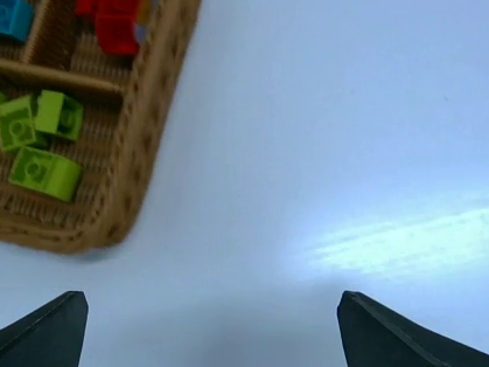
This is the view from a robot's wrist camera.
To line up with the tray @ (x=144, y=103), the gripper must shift left.
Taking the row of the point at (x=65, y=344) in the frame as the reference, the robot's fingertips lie above it.
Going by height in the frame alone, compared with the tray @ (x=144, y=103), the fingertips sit lower.
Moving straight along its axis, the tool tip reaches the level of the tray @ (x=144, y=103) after 8 inches.
